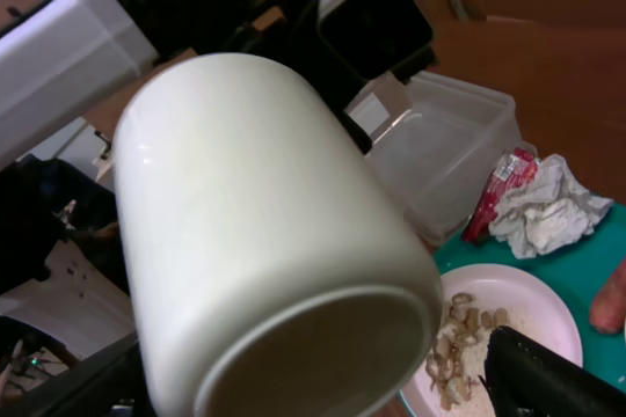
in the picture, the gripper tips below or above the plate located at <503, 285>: Below
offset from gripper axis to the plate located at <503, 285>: Right 19 cm, then down 17 cm
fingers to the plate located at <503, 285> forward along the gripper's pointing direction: 26 cm
